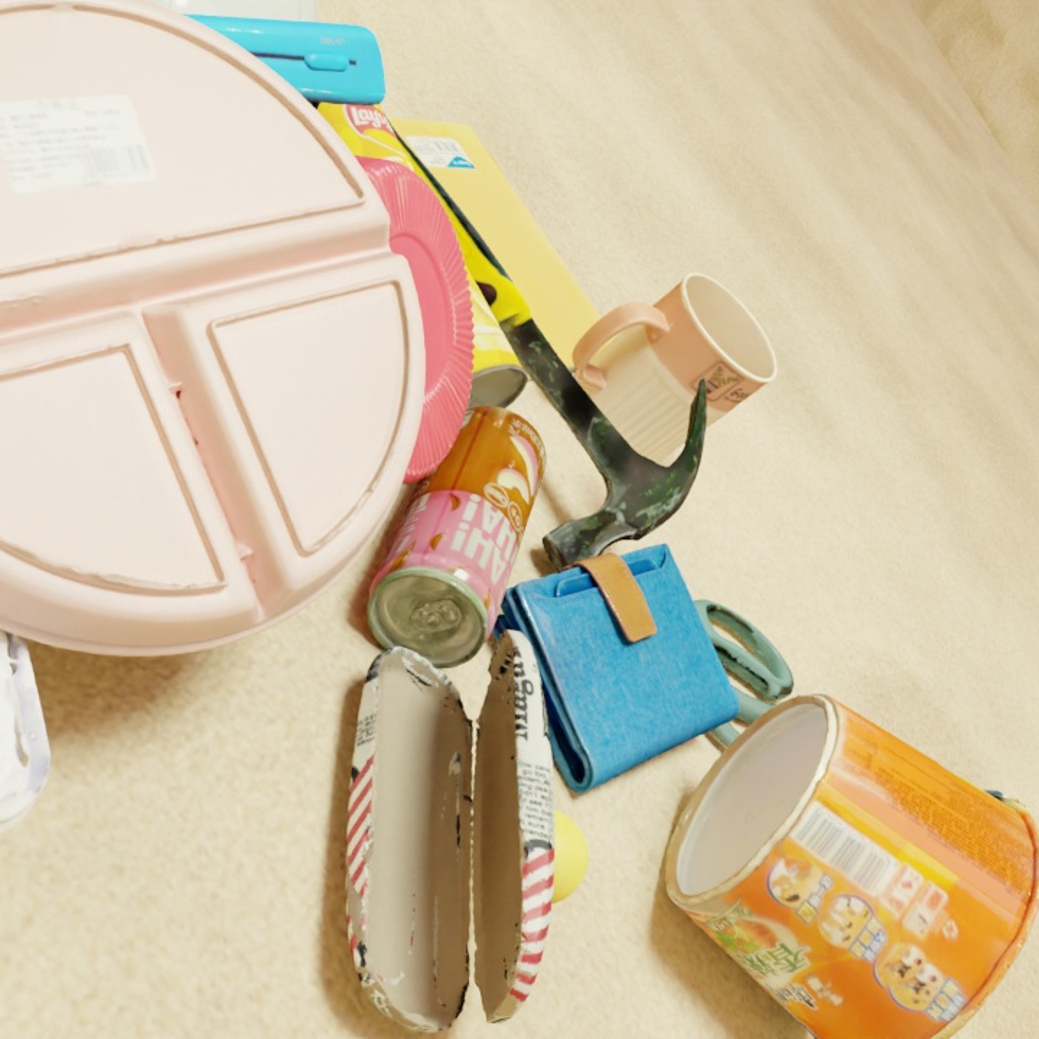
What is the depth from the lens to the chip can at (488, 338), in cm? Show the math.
Edges: (358, 104), (510, 404)
Physical size across the view ≈ 18.2 cm
Size in pixels = √((510 − 358)² + (404 − 104)²) = 336 px
Focal length ≈ 1320 px
Depth = focal length × physical size / size in pixels = 1320 × 18.2 / 336 = 71.5 cm
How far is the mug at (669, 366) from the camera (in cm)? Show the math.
Edges: (604, 415), (742, 304)
Physical size across the view ≈ 10.9 cm
Size in pixels = √((742 − 604)² + (415 − 304)²) = 177 px
Depth = focal length × physical size / size in pixels = 1320 × 10.9 / 177 = 81.3 cm
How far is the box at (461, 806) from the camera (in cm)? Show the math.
Edges: (421, 656), (421, 1031)
Physical size across the view ≈ 14.6 cm
Size in pixels = 1031 − 656 = 375 px
Depth = focal length × physical size / size in pixels = 1320 × 14.6 / 375 = 51.4 cm
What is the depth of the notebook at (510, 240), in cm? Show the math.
Edges: (396, 118), (571, 362)
Physical size across the view ≈ 19.9 cm
Size in pixels = √((571 − 396)² + (362 − 118)²) = 300 px
Depth = focal length × physical size / size in pixels = 1320 × 19.9 / 300 = 87.6 cm
